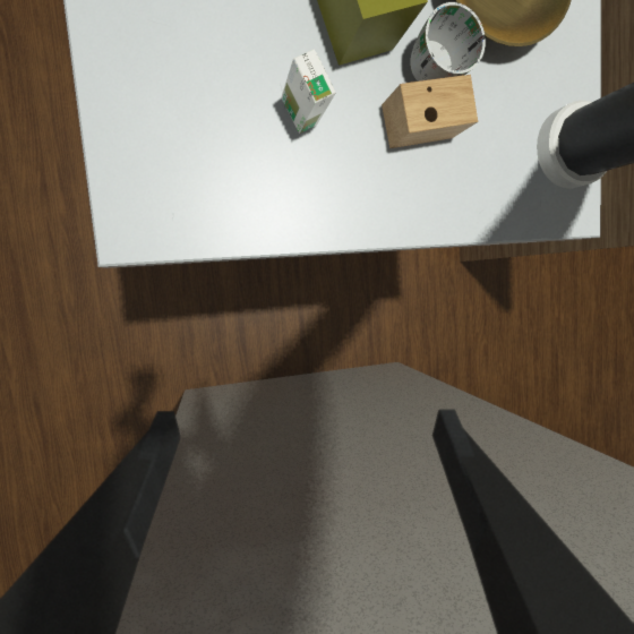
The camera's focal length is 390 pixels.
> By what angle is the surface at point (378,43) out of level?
90°.
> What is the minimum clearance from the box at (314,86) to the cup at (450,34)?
0.109 meters.
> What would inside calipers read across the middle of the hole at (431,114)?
0.014 meters.
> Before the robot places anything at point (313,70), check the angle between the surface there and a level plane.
0°.
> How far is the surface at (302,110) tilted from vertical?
0°.
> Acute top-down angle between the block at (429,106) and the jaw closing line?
13°.
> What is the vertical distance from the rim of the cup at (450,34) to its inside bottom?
0.042 meters.
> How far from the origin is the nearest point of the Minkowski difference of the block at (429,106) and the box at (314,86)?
0.071 meters.
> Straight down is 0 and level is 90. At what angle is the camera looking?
14°.
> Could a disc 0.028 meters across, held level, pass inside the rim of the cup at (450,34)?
Yes.
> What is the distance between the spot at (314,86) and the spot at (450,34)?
0.183 meters.
